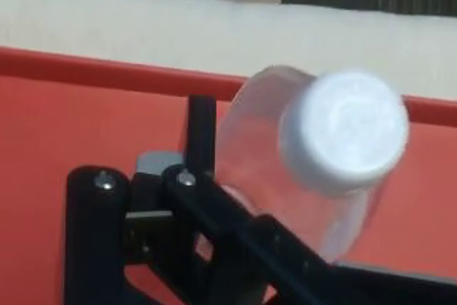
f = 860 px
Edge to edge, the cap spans 0.04 m.
